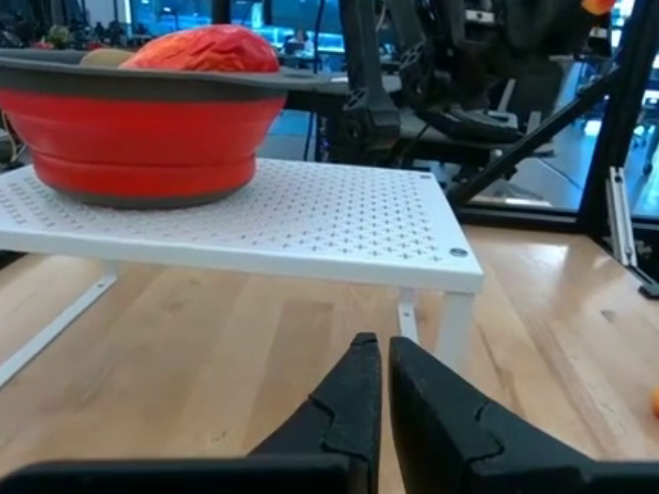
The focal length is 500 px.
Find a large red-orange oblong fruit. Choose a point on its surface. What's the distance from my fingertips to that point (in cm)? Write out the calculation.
Where the fingertips would meet: pixel (381, 352), depth ≈ 11.0 cm
Large red-orange oblong fruit: pixel (220, 48), depth ≈ 28.3 cm
Ahead = object depth - fingertip depth = 28.3 - 11.0 = 17.3 cm
Right of the fingertips ≈ -7.6 cm
Down from the fingertips ≈ -14.5 cm
Distance = √(ahead² + right² + down²) = √(17.3² + (-7.6)² + (-14.5)²) = 23.8 cm
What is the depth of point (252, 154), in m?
0.33
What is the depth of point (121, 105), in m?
0.24
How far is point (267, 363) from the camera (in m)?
0.40
